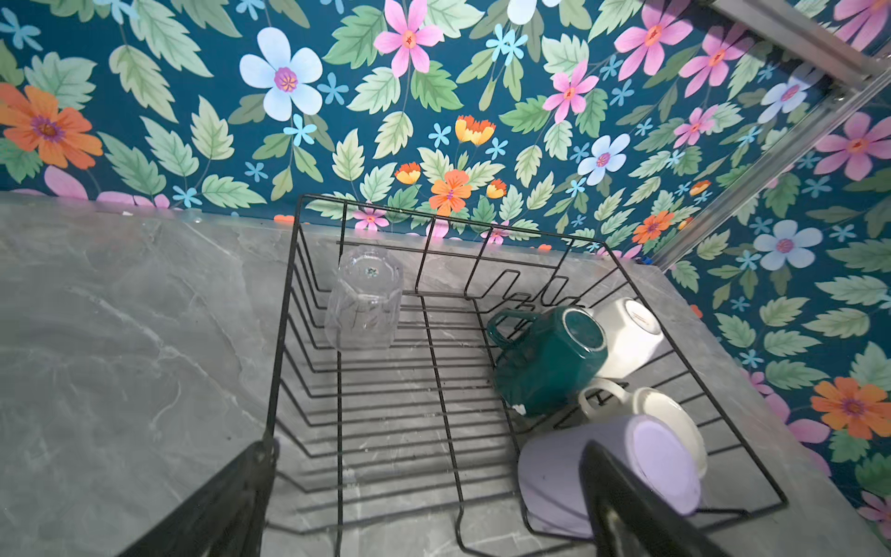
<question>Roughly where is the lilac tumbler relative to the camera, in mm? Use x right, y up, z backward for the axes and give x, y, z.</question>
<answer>156, -109, -229</answer>
